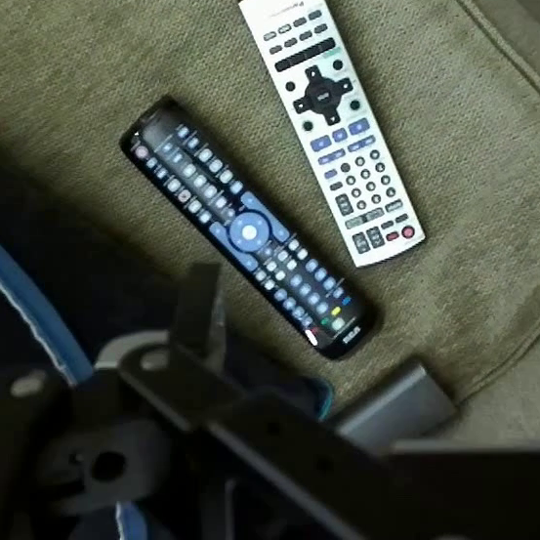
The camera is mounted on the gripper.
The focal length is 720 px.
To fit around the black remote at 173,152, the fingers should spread 1.7 inches.
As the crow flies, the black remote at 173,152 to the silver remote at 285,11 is 4.4 inches.
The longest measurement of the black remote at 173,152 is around 8.1 inches.
